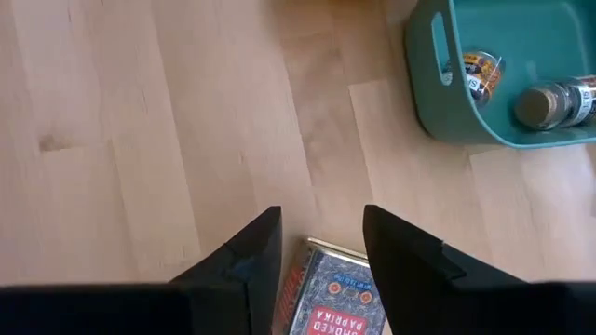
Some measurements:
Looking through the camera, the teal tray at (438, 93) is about 21.3cm away.
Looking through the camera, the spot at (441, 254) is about 6.8cm away.
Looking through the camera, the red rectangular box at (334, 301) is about 19.1cm away.
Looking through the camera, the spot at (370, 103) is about 25.6cm away.
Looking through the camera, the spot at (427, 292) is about 6.7cm away.
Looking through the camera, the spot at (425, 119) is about 24.5cm away.
